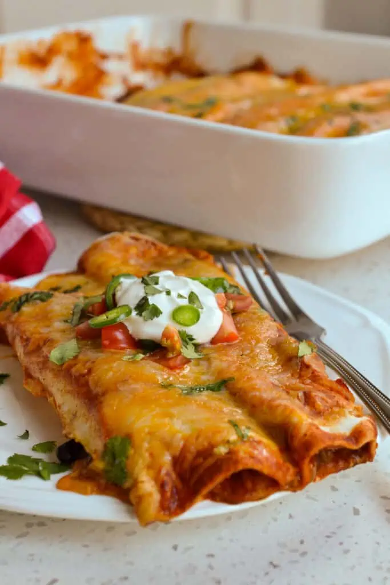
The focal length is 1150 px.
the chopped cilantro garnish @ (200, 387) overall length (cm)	3
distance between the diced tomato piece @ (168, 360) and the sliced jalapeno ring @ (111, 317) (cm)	3
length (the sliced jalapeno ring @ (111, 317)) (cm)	2
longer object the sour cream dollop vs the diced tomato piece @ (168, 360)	sour cream dollop
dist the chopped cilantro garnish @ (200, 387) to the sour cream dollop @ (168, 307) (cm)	4
